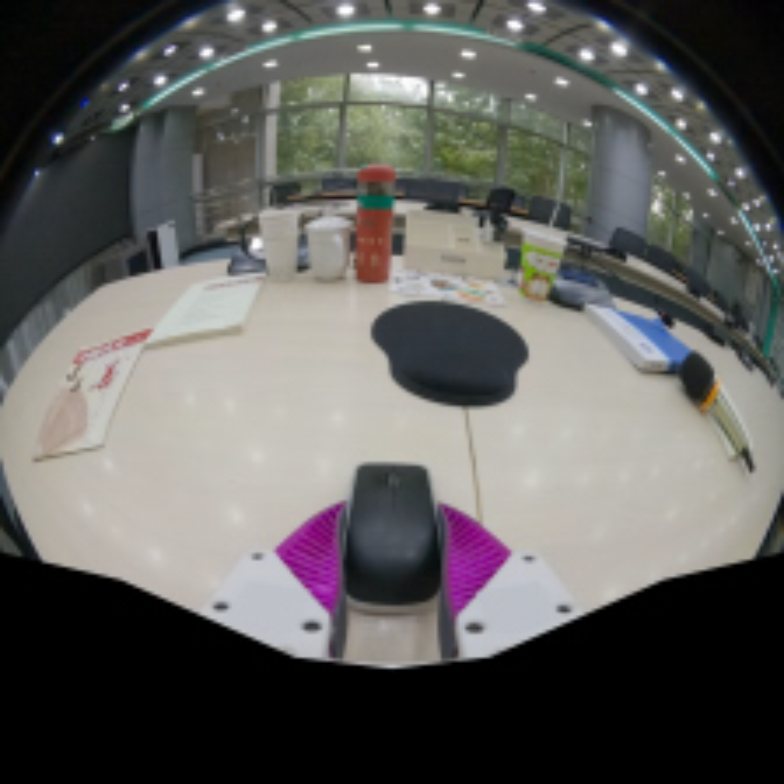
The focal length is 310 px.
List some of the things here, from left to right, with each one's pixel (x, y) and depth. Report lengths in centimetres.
red and white booklet: [218, 306], 43.7 cm
white paper cup: [274, 222], 46.2 cm
white lidded mug: [281, 232], 47.9 cm
white paper cup: [281, 253], 50.6 cm
white lidded mug: [327, 239], 48.5 cm
red bottle: [376, 187], 43.4 cm
colorful sticker sheet: [404, 281], 55.6 cm
beige box: [442, 243], 61.2 cm
black mouse pad: [449, 355], 34.7 cm

